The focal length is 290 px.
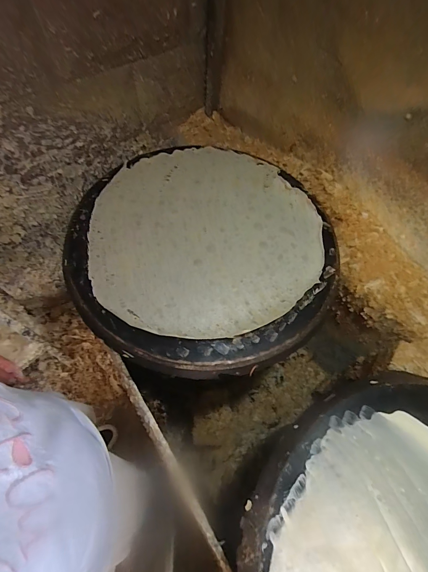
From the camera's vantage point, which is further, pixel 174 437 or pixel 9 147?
pixel 174 437

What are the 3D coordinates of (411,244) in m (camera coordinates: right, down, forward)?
(0.516, -0.107, 0.762)

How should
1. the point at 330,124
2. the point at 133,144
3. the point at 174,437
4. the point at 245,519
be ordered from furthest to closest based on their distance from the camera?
the point at 174,437 > the point at 133,144 > the point at 330,124 > the point at 245,519

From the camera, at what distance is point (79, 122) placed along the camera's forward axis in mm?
691

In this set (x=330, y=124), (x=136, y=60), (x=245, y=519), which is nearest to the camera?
(x=245, y=519)

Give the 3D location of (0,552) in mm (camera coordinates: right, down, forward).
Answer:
(-147, 184, 201)

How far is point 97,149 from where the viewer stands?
78.3 cm

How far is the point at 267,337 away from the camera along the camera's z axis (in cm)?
57.7

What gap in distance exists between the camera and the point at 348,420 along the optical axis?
50.3 cm

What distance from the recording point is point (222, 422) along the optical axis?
36.37 inches

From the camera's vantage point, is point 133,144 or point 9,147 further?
point 133,144

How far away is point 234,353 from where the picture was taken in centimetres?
55.9

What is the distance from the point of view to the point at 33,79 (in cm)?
57.5

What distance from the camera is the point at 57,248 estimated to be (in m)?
0.957

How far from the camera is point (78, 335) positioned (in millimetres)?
1131

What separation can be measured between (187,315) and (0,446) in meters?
0.364

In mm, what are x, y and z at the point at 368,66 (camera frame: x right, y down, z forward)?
(316, -450, 599)

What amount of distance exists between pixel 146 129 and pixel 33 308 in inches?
29.21

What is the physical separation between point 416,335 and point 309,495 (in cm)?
47.8

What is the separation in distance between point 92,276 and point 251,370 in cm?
36.7

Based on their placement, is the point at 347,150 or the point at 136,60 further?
the point at 347,150

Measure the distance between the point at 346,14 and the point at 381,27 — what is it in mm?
70

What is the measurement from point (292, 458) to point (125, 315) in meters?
0.385
